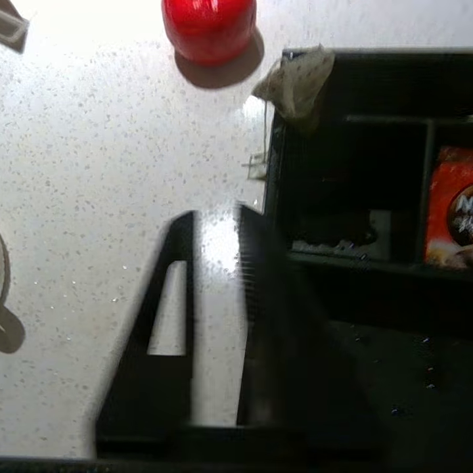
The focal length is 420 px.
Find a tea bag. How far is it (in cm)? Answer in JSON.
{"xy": [296, 77], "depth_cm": 20.7}
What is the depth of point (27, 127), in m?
0.38
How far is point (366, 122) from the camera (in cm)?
22.4
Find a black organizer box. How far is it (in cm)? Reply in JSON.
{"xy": [401, 97], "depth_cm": 23.8}
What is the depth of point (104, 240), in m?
0.33
